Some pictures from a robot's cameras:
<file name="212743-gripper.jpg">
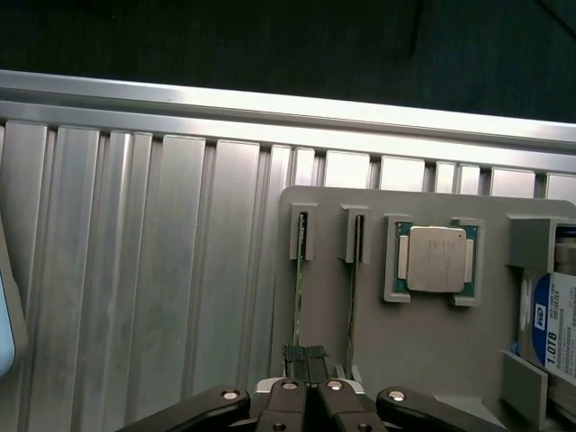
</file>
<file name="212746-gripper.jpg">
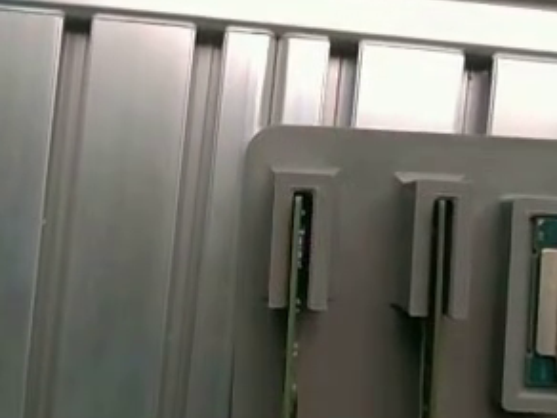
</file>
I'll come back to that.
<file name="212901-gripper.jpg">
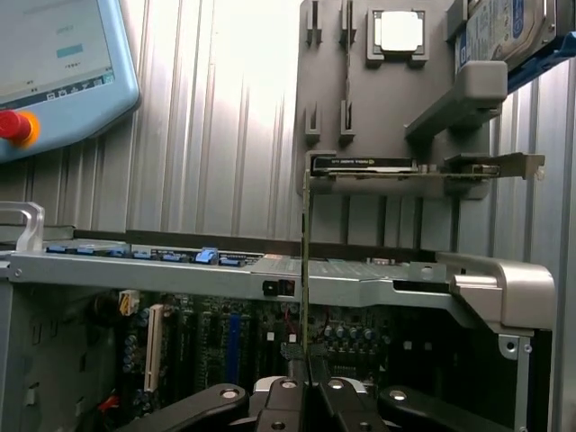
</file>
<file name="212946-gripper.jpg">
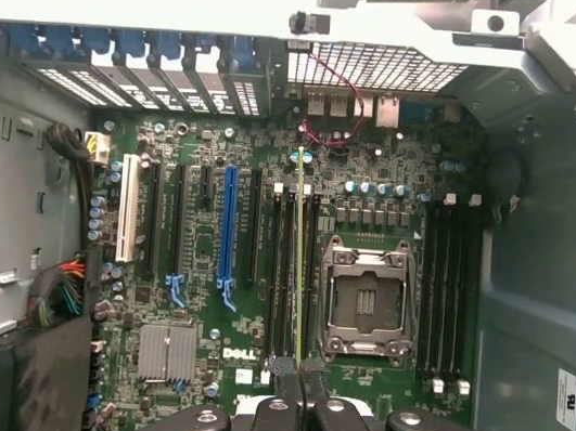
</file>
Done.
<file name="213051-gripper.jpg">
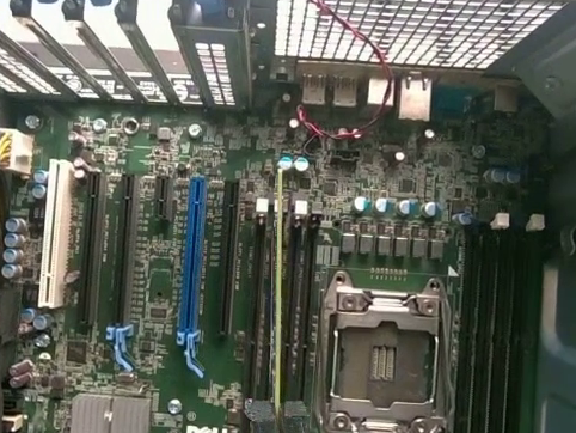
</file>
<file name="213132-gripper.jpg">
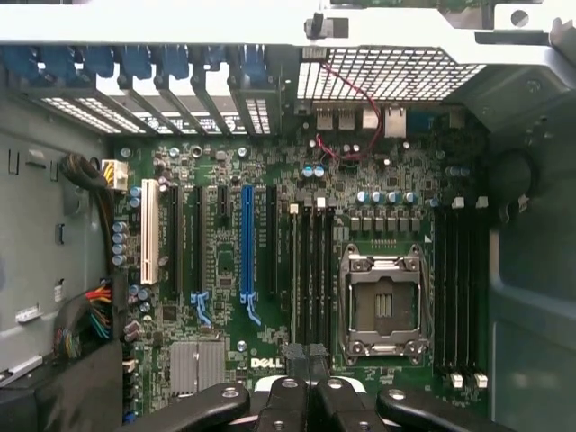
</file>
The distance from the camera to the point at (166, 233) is 30.4 centimetres.
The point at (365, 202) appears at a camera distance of 30.4 centimetres.
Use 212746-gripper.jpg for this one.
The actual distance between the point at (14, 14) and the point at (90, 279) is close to 8.2 centimetres.
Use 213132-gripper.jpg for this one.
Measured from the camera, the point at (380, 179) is 30.5 centimetres away.
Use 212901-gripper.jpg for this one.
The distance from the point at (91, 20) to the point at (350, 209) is 33.4 centimetres.
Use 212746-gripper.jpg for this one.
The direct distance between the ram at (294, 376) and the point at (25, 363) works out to 8.1 centimetres.
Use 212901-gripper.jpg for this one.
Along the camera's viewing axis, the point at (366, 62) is 37.8 centimetres out.
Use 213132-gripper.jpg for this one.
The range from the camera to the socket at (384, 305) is 30.2 centimetres.
